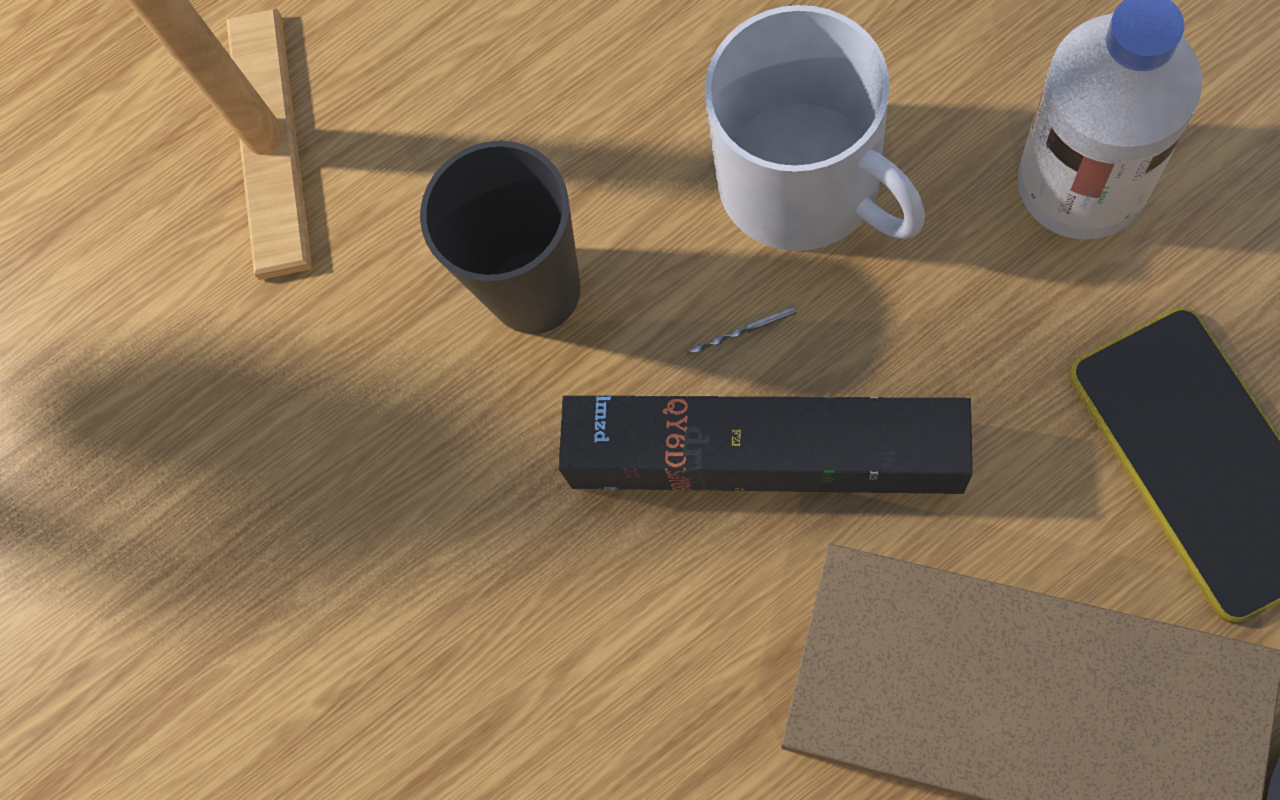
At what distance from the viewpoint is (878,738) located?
2.246 feet

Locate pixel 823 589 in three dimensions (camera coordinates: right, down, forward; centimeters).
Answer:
(8.6, 8.9, 70.6)

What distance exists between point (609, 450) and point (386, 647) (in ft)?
0.51

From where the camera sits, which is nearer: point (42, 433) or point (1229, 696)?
point (1229, 696)

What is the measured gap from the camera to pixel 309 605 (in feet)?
2.52

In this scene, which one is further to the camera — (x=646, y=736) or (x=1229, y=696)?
(x=646, y=736)

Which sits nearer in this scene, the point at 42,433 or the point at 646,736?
the point at 646,736

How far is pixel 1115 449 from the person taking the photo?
0.74 m

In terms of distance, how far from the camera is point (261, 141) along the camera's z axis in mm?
815

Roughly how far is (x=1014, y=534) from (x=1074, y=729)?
104 millimetres

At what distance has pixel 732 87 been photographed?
2.494ft

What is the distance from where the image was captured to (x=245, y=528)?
2.568 ft

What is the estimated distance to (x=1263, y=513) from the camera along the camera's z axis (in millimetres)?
720

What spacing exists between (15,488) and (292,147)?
23.7cm

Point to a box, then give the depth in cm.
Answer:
(767, 443), 71.9 cm

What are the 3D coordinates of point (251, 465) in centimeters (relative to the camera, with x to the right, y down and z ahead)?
(-20.5, 3.5, 79.2)

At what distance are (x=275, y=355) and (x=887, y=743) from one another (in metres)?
0.38

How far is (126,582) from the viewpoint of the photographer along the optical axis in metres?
0.78
